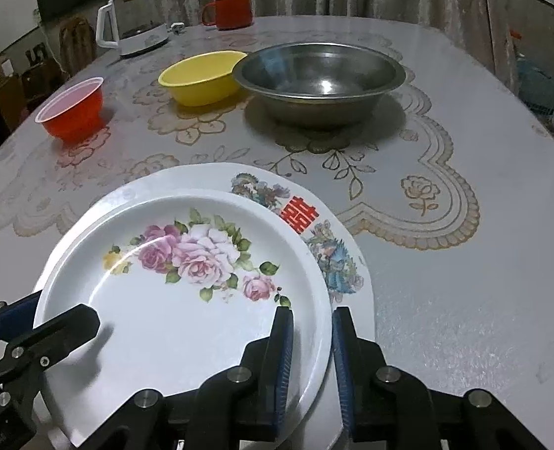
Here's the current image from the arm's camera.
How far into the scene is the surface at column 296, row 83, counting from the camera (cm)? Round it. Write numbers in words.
thirty-three centimetres
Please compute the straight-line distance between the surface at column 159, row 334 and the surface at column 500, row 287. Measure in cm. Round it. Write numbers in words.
twenty-one centimetres
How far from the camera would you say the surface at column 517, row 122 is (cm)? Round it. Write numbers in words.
thirty centimetres
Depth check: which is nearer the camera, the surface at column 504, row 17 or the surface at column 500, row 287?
the surface at column 500, row 287
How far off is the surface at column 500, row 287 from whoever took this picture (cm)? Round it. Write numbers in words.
sixteen centimetres
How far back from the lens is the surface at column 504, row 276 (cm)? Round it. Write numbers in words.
seventeen centimetres
